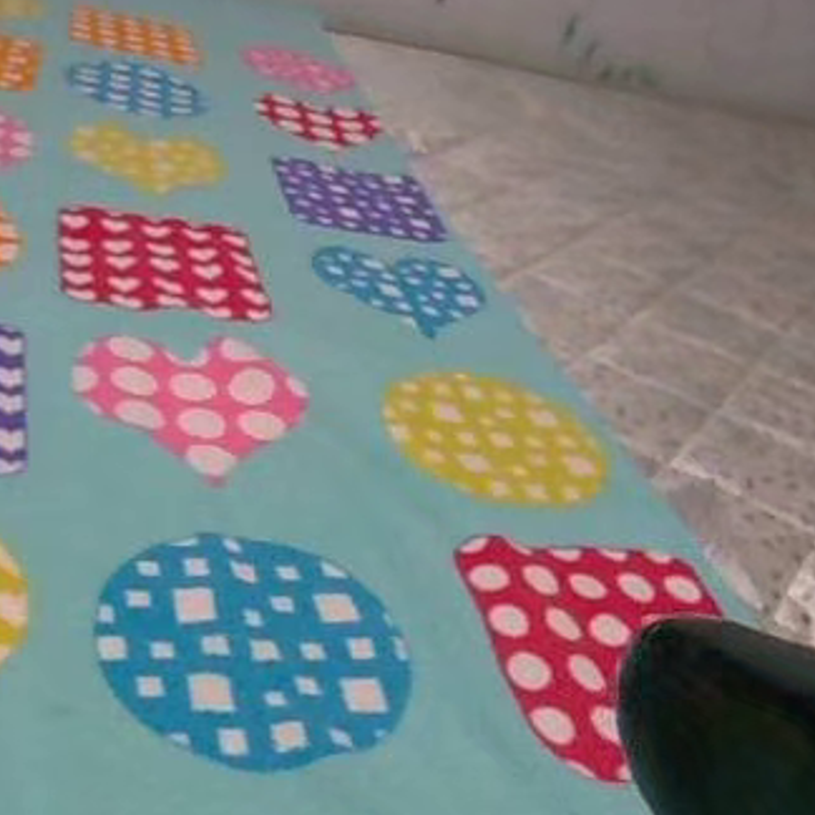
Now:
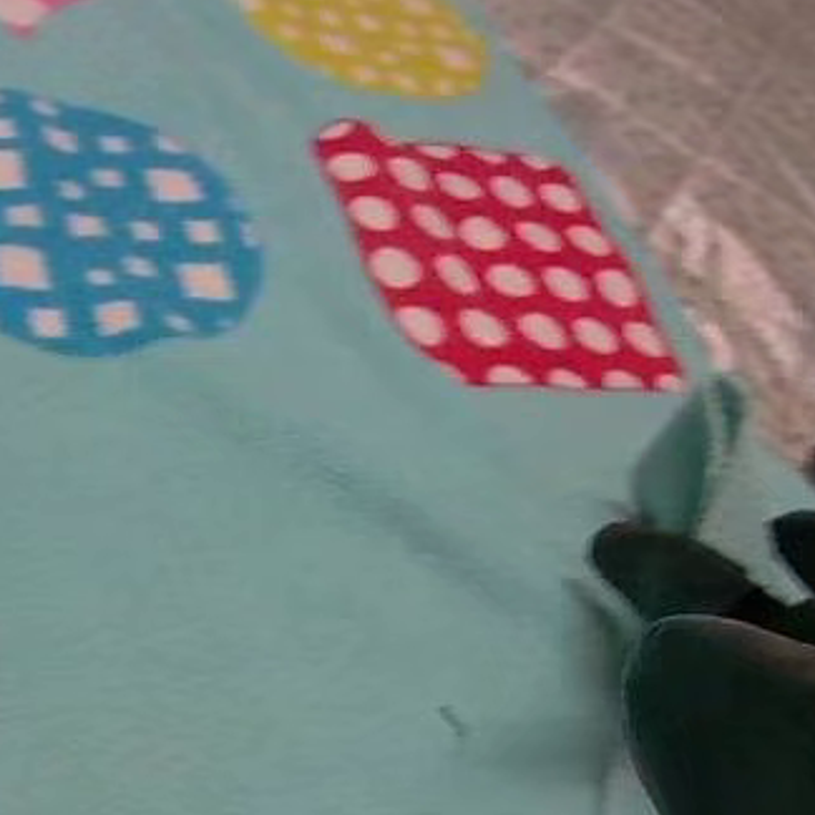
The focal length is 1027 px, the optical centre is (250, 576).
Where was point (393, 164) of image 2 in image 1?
[526, 572]
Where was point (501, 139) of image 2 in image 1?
[625, 537]
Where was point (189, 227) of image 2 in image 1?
[350, 645]
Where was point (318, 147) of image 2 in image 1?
[459, 561]
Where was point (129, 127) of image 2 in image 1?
[300, 556]
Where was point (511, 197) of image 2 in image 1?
[636, 592]
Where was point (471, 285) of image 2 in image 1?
[600, 682]
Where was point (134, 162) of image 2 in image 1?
[304, 588]
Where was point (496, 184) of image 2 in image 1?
[622, 581]
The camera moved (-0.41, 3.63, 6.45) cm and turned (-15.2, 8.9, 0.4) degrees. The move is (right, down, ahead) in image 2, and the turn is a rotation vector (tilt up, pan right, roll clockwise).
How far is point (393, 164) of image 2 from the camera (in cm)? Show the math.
Same point in image 1: (526, 572)
Lens distortion: small
With the camera's turn undone = (526, 572) rotated by (15.2, -8.9, -0.4) degrees = (366, 295)
Shift in y = 295 − 164 = 131 px
Pixels from centre = 295 − 576 = -281 px
Depth = (focal length × move down − pixels from centre × move ahead) / shift = (1027 × 3.63 − (-281) × 6.45) / 131 = (3728.01 − (-1812.45)) / 131 = 5540.46 / 131 = 42.3 cm
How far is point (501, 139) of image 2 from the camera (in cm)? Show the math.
Same point in image 1: (625, 537)
Lens distortion: small
With the camera's turn undone = (625, 537) rotated by (15.2, -8.9, -0.4) degrees = (463, 260)
Shift in y = 260 − 139 = 121 px
Pixels from centre = 260 − 576 = -316 px
Depth = (focal length × move down − pixels from centre × move ahead) / shift = (1027 × 3.63 − (-316) × 6.45) / 121 = (3728.01 − (-2038.2)) / 121 = 5766.21 / 121 = 47.7 cm
